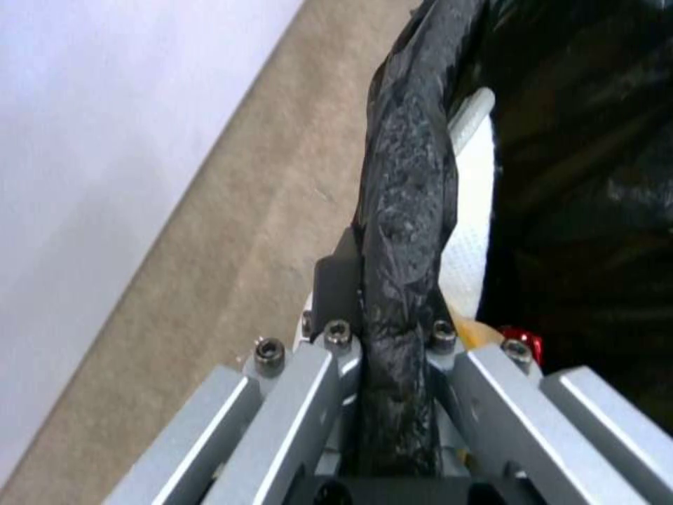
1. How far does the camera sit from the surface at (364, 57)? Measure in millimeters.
861 mm
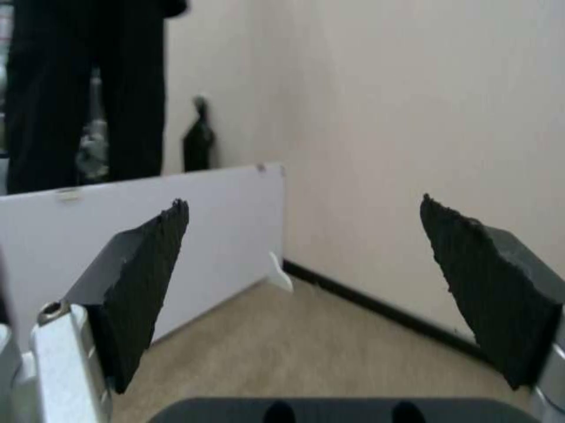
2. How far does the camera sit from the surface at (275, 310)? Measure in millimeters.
1201 mm
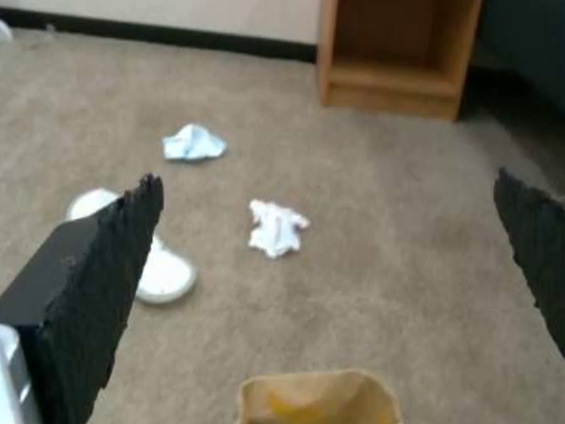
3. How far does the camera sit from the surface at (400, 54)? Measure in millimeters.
1371 mm
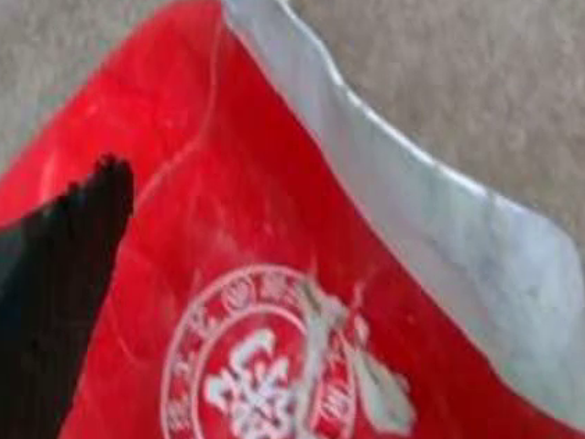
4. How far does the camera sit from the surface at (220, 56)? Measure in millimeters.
150 mm
